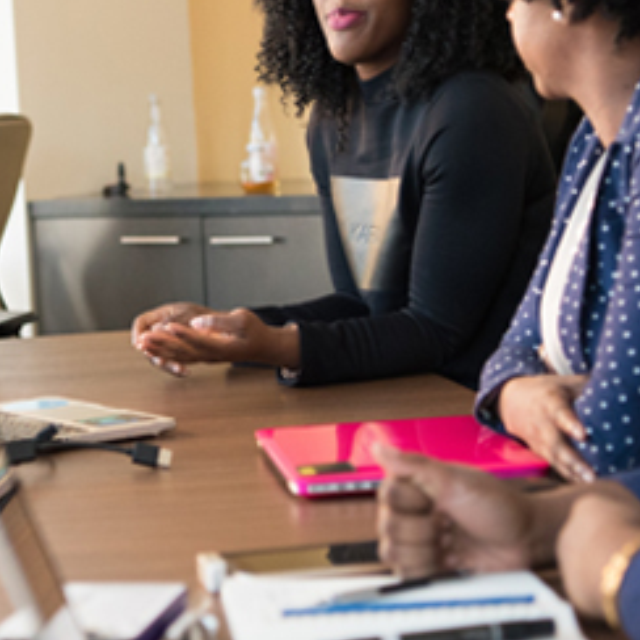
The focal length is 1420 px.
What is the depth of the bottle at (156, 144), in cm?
460.5
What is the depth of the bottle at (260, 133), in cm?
423.0
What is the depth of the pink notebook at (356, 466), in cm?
151.6
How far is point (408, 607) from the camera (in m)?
1.009
